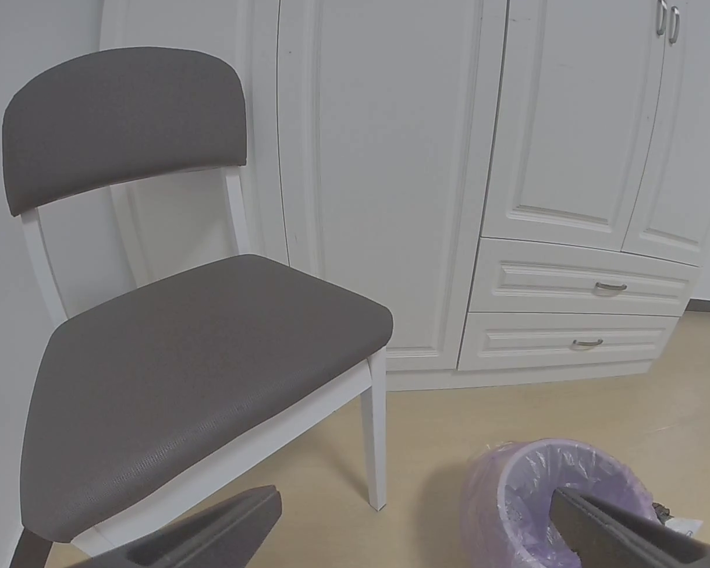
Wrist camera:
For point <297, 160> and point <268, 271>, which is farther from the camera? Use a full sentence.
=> In terms of distance to the camera, between point <297, 160> and point <268, 271> the larger belongs to point <297, 160>.
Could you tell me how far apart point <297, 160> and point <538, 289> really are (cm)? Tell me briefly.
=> A string stretched from point <297, 160> to point <538, 289> would measure 60.0cm.
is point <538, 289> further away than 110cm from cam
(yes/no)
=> No
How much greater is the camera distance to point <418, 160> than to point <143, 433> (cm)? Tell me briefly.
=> Relative to point <143, 433>, point <418, 160> is further back by 37.1cm.
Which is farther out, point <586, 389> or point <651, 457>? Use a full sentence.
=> Of point <586, 389> and point <651, 457>, the camera is farther from point <586, 389>.
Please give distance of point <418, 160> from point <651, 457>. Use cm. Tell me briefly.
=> The distance of point <418, 160> from point <651, 457> is about 93.9cm.
